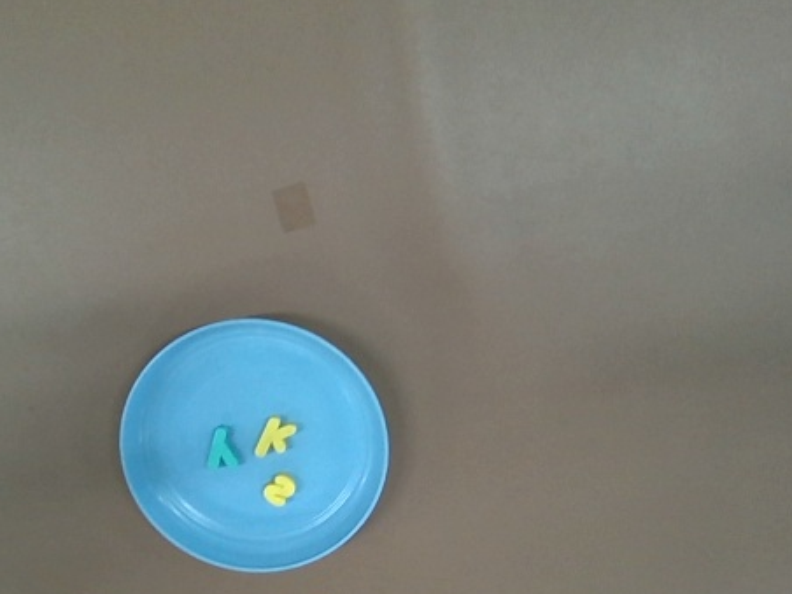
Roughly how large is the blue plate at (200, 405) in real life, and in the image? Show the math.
Real size: about 19.7 cm
Edges: (120, 445), (388, 445)
Apparent size = 388 - 120 = 268 px
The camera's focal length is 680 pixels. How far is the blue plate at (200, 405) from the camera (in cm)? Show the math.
Distance from the camera = focal length * real size / apparent size = 680 * 19.7 / 268 = 50.0 cm
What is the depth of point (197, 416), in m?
0.51
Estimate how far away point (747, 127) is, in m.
0.45
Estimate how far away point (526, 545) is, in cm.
53.9
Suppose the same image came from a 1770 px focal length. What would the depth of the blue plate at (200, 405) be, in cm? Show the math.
Distance from the camera = focal length * real size / apparent size = 1770 * 19.7 / 268 = 130.1 cm
